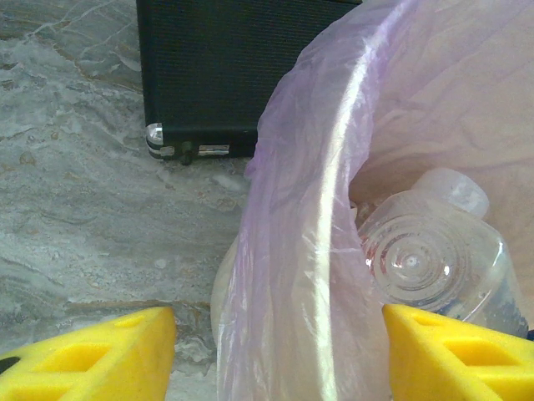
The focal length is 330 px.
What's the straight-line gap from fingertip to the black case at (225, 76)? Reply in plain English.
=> The separation between the fingertips and the black case at (225, 76) measures 30.4 centimeters.
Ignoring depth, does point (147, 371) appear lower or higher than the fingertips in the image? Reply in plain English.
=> In the image, point (147, 371) appears lower than the fingertips.
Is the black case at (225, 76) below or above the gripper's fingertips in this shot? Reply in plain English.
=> In the shot, the black case at (225, 76) is above the gripper's fingertips.
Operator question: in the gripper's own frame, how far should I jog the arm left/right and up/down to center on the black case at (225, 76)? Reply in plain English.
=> The alignment correction needed for the black case at (225, 76) in the gripper's frame is 5.2 centimeters left and 4.2 centimeters up.
